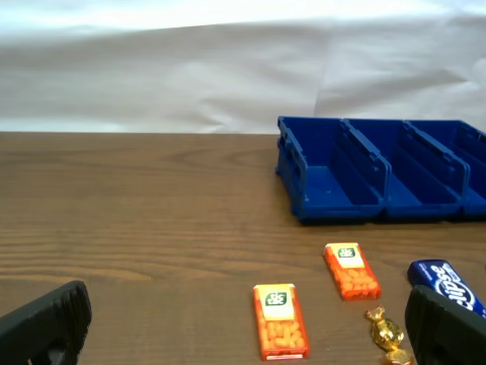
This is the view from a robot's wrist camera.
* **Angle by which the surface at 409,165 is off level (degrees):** 88
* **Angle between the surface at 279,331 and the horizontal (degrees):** 3
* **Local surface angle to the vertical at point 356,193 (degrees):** 3
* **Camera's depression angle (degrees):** 32
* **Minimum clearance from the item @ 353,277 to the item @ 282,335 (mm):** 45
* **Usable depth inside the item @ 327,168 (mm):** 79
